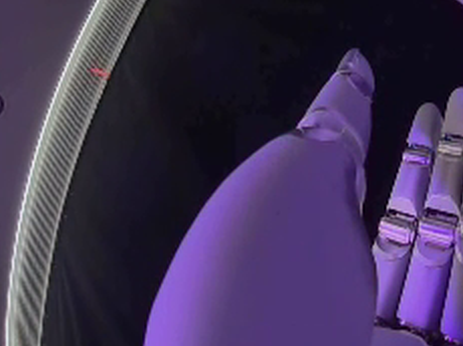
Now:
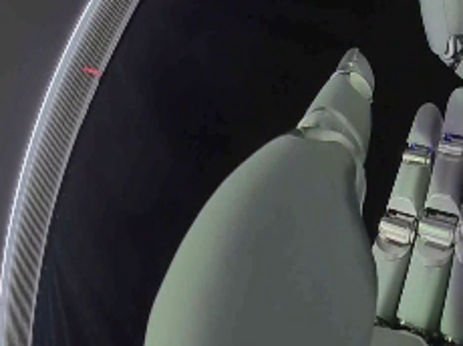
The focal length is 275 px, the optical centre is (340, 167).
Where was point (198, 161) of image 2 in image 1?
[206, 160]
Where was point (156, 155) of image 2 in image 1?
[163, 154]
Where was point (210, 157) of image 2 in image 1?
[218, 156]
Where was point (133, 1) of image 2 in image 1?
[139, 0]
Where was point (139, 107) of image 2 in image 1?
[147, 107]
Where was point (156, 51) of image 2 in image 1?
[162, 50]
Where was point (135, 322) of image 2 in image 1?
[144, 320]
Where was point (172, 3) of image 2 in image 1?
[177, 2]
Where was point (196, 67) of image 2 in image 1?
[203, 66]
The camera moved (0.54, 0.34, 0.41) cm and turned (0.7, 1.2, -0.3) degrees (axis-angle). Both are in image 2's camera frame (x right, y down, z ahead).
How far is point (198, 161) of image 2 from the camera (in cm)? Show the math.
Same point in image 1: (206, 160)
Lens distortion: too large to triangulate
Depth ≈ 74.0 cm
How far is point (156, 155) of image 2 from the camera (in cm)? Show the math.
Same point in image 1: (163, 154)
Lens distortion: too large to triangulate
Depth ≈ 78.9 cm
